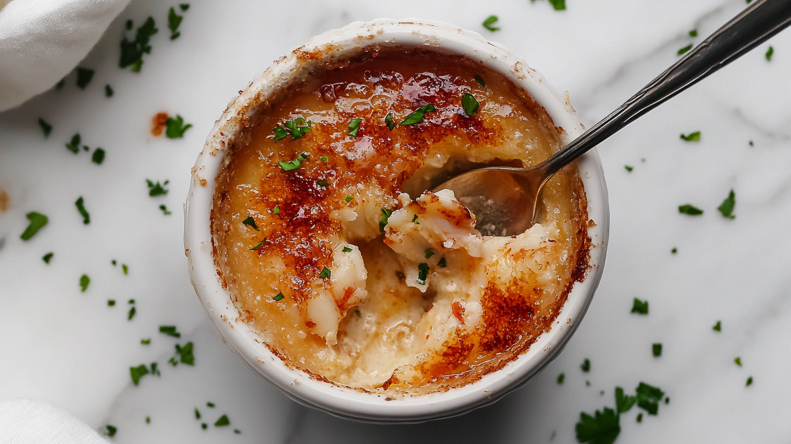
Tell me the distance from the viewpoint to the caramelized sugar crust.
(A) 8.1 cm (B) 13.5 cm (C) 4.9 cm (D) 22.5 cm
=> D
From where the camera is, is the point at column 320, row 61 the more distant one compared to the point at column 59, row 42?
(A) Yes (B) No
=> B
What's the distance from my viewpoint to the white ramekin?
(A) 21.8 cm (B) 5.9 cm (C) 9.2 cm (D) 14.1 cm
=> A
